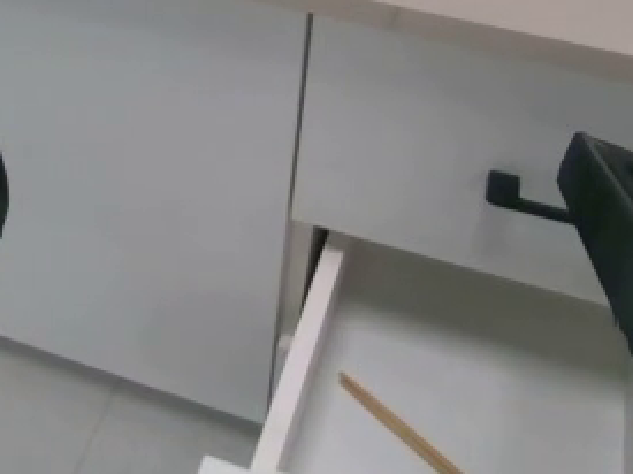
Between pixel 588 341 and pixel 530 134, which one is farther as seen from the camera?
pixel 588 341

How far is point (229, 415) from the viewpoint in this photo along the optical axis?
105.5cm

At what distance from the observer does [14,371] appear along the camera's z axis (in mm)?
1046

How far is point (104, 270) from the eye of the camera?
30.55 inches

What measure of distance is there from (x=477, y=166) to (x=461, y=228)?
0.069 meters

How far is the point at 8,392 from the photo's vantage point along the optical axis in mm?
1030

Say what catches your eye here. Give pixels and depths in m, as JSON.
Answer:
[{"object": "open drawer", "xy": [466, 442], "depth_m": 0.729}]

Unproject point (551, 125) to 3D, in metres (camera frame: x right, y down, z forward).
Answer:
(0.146, -0.071, 0.488)

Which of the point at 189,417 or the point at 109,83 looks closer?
the point at 109,83

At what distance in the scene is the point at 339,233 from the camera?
2.214 ft

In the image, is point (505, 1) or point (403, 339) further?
point (403, 339)

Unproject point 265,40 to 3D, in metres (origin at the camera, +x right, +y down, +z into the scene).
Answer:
(-0.034, -0.129, 0.483)

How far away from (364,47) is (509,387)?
16.90 inches

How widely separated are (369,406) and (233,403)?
274 millimetres

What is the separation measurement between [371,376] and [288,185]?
249 mm

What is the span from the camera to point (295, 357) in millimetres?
601

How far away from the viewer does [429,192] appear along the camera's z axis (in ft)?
1.851

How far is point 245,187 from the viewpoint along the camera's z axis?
2.003 feet
